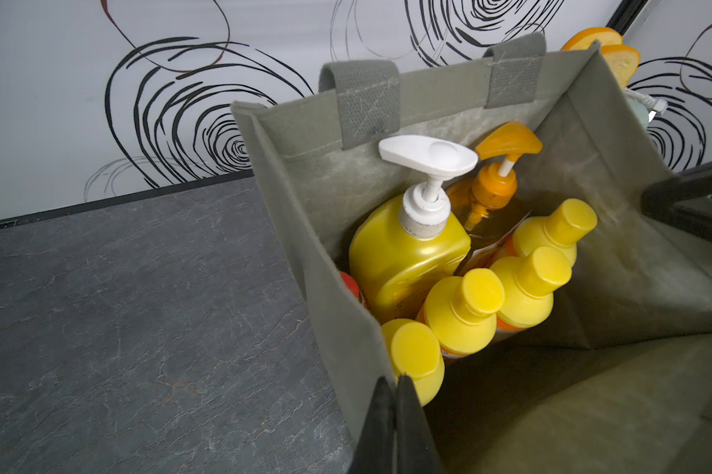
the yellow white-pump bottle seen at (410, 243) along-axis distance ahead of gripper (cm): 11.6
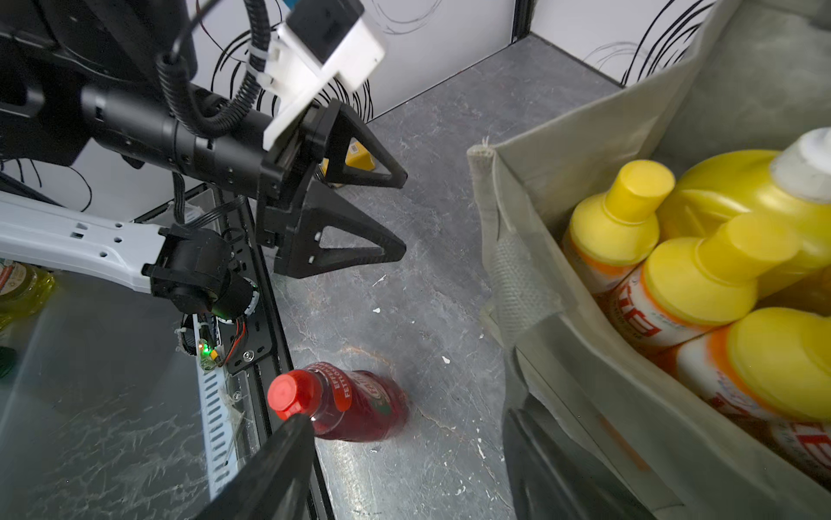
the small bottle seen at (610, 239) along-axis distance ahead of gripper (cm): 11.5
